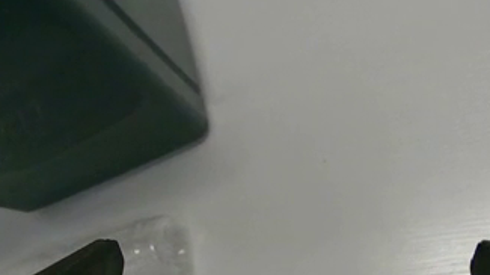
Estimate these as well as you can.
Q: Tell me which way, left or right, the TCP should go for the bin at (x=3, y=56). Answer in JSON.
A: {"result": "left"}
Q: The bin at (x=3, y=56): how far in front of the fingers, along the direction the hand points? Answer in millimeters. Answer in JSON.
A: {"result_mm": 186}
